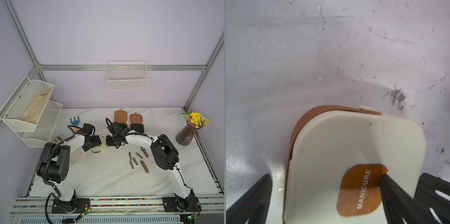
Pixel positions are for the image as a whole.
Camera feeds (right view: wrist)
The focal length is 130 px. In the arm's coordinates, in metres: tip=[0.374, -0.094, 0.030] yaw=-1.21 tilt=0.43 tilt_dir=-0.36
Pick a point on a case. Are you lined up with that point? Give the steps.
Case: at (354, 143)
Going straight down, the gripper lands at: (327, 181)
Error right in the image ~ 0.015 m
Error up in the image ~ 0.032 m
Image right, in the arm's axes = (cos(yaw), sin(yaw)) = (cos(-1.21), sin(-1.21)) = (0.353, -0.936)
Image up, in the arm's axes = (-sin(yaw), cos(yaw)) = (0.936, 0.353)
Move = error right * image right + error up * image up = 0.015 * (0.353, -0.936) + 0.032 * (0.936, 0.353) = (0.035, -0.003) m
Target = tip + move = (0.374, -0.094) + (0.035, -0.003) = (0.409, -0.097) m
Distance to move = sqrt(0.035**2 + (-0.003)**2) = 0.035 m
Lined up (within 0.02 m)? 0.035 >= 0.02, so no
